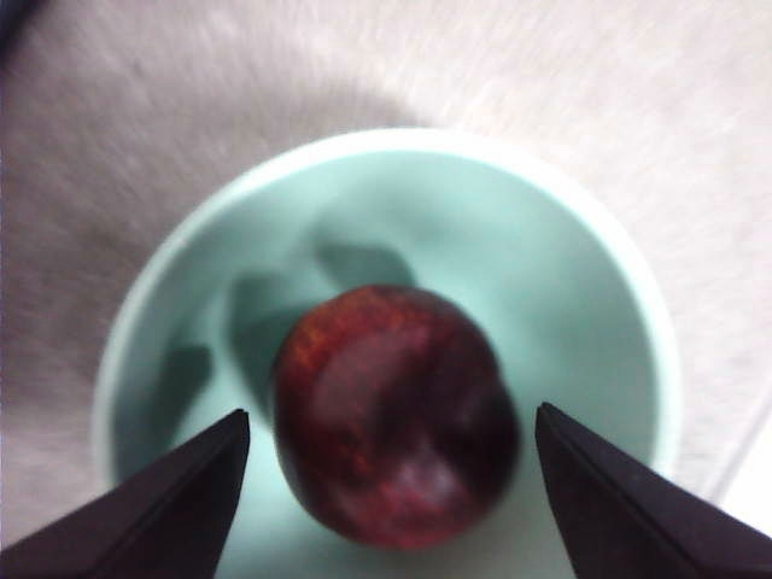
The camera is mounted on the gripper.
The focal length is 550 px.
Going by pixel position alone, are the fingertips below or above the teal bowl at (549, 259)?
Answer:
Below
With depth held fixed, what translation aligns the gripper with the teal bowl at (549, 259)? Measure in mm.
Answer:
37 mm to the right, 30 mm up
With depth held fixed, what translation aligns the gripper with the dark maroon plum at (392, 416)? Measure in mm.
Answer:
1 mm to the left, 8 mm up
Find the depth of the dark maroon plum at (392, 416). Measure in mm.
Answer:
Approximately 110 mm
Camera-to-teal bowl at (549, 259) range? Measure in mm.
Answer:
Approximately 136 mm
